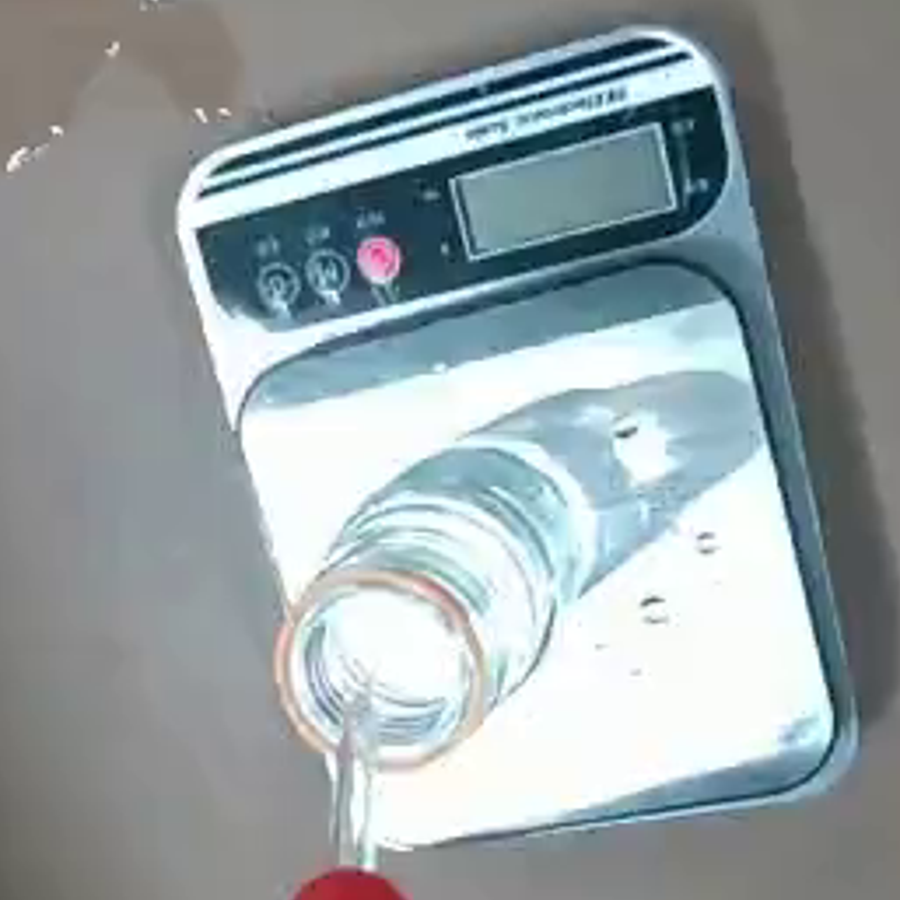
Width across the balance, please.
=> About 139 mm, judging by the image.
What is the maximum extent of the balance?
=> 200 mm end to end.
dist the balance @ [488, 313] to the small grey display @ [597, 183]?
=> 42 mm
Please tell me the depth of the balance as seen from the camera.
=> It's roughly 345 mm from the lens.
